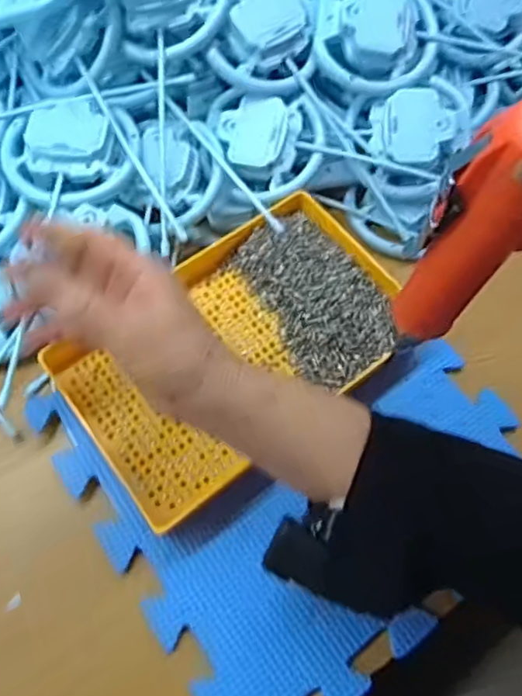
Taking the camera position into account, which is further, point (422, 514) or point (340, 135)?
point (340, 135)

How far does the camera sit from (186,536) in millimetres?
412

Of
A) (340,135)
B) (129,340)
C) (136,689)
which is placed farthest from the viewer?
(340,135)

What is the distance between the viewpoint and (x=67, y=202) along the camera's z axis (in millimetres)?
435

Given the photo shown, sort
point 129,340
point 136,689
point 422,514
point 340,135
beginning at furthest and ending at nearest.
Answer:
point 340,135
point 136,689
point 422,514
point 129,340

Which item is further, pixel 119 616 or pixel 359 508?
pixel 119 616

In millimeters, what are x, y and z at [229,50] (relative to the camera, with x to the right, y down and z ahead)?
(-25, -233, 468)

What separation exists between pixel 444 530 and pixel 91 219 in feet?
0.995

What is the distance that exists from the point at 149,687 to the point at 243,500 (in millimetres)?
142

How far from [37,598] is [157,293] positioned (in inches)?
9.67

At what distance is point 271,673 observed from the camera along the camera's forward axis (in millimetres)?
391

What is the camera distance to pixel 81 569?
0.438m

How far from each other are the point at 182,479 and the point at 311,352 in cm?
12.9

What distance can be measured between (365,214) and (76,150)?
241mm

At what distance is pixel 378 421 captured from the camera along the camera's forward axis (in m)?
0.342

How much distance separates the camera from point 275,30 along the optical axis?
465 mm

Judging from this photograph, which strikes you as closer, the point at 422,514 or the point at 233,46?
the point at 422,514

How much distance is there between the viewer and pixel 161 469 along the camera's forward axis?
41.8cm

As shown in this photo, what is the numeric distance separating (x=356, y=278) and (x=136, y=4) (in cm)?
26.5

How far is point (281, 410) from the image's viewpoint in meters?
0.324

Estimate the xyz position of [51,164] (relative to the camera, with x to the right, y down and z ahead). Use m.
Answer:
(-0.154, -0.135, 0.435)

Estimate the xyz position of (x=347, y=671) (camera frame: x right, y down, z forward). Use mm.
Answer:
(52, 197, 397)

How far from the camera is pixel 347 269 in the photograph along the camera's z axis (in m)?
0.478
